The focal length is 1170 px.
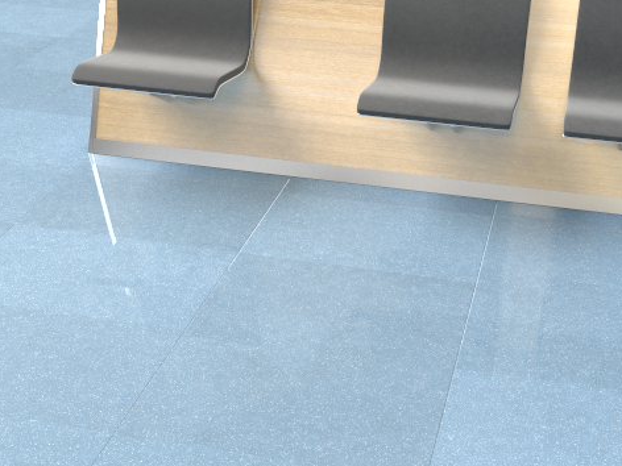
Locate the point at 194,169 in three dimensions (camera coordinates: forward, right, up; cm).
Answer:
(422, -42, 23)

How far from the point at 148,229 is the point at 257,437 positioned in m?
1.19

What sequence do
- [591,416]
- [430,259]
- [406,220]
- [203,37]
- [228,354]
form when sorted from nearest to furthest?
1. [591,416]
2. [228,354]
3. [430,259]
4. [406,220]
5. [203,37]

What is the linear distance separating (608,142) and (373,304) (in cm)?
114

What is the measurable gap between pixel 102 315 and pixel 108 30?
4.64 feet

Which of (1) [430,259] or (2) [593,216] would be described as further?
(2) [593,216]

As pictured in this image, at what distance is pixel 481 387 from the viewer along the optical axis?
2.96 meters

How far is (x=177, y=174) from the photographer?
4175 millimetres

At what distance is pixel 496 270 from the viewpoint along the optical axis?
355cm

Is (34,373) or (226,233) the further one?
(226,233)

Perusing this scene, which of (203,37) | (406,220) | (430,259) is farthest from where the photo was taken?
(203,37)

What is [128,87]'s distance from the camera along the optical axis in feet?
12.7

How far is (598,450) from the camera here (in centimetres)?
272

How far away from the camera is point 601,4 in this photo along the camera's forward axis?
12.6ft

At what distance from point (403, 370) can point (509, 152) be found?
1.25 metres

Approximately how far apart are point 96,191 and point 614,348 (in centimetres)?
185

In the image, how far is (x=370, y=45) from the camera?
161 inches

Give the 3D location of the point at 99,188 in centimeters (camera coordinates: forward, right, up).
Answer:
(405, -72, 15)

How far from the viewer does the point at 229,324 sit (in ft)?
10.6

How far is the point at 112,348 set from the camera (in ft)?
10.2

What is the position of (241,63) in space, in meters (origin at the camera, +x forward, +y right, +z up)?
(4.10, -0.24, 0.59)

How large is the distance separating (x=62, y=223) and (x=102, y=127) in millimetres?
639
